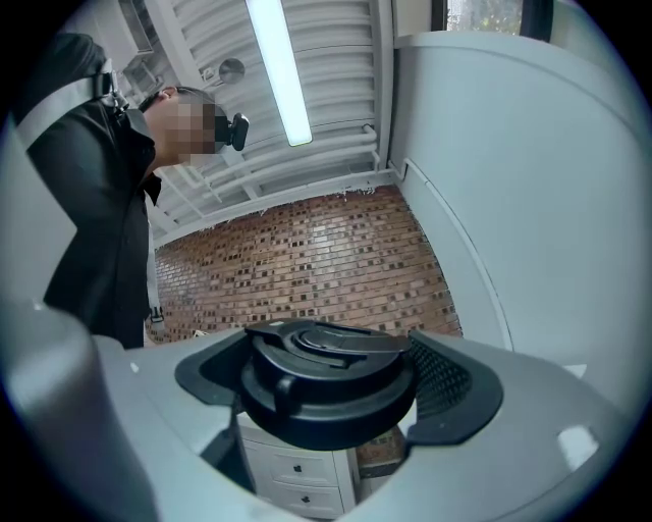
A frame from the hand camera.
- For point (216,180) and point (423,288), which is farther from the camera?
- Point (216,180).
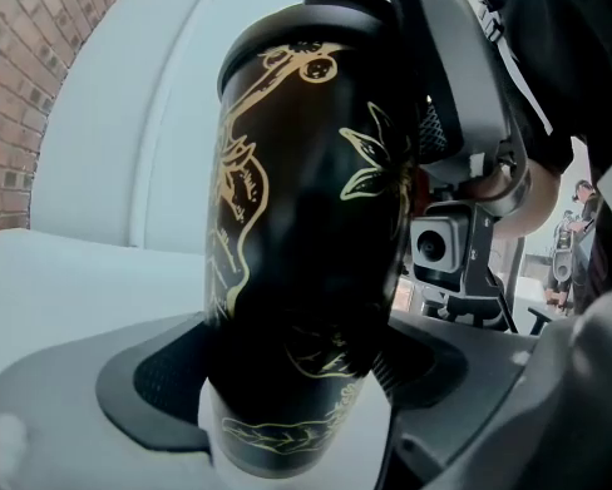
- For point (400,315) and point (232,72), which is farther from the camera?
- Point (400,315).
